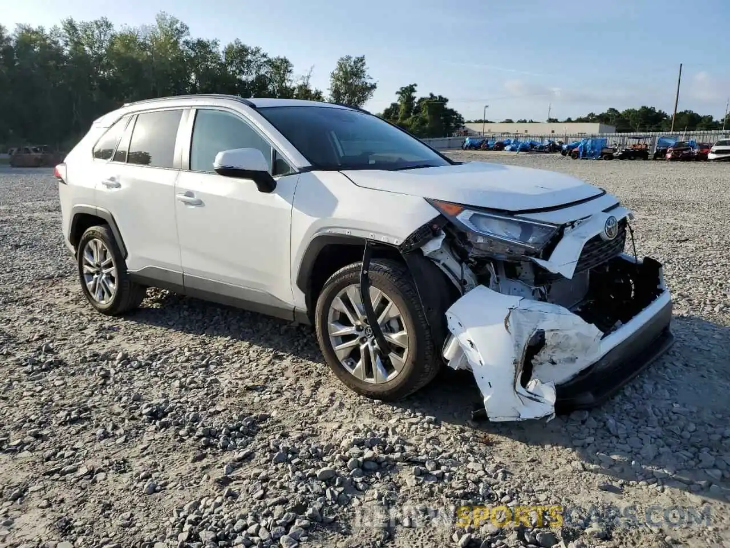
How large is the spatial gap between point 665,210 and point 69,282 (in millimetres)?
10866

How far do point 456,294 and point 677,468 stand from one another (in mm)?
1396

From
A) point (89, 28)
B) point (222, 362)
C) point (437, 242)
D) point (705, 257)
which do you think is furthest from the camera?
point (89, 28)

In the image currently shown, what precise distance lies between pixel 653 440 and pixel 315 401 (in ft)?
6.36

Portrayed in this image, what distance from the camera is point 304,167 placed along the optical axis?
393 centimetres

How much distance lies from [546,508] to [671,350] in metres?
2.27

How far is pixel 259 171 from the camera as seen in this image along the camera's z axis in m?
3.85

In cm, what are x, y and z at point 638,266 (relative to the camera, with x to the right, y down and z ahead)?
(191, -5, 419)

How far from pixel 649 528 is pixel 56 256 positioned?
7.99 m

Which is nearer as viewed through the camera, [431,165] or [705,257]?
[431,165]

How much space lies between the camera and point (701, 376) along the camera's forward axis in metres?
3.96

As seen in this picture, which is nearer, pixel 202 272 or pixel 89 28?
pixel 202 272

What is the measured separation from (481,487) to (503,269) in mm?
1178

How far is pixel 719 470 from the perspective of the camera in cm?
292

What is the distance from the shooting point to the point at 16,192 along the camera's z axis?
18250 millimetres

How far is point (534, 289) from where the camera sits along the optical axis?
334cm

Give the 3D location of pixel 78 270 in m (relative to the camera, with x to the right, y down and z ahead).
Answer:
(-2.72, -0.04, 5.70)

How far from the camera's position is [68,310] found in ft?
18.9

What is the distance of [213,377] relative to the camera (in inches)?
164

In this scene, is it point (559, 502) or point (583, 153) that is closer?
point (559, 502)

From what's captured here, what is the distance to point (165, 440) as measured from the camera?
332 centimetres

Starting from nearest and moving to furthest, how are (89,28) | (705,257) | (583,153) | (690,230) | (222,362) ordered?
(222,362)
(705,257)
(690,230)
(583,153)
(89,28)

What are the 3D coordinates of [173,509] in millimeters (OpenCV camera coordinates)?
(-870, 1067, 2715)
